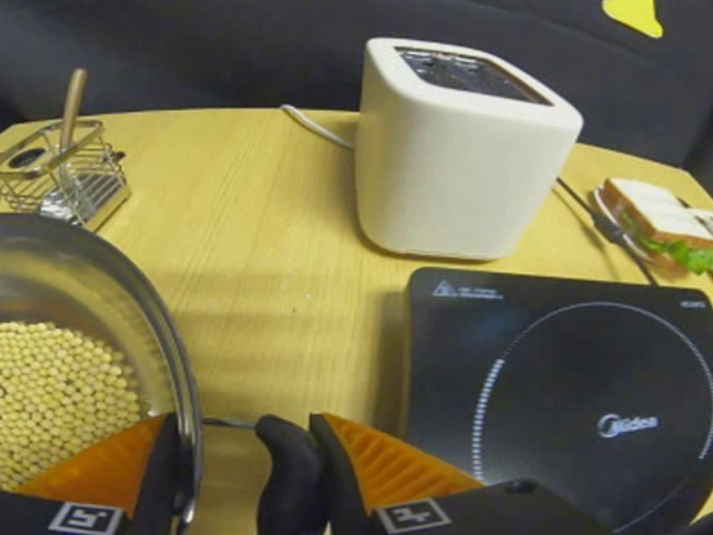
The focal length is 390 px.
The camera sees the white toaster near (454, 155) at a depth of 224 mm.
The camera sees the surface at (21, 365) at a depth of 148 mm.
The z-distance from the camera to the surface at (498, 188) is 244 mm.
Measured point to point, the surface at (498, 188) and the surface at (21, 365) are 319 mm apart.
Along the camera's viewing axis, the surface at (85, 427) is 139 mm out.
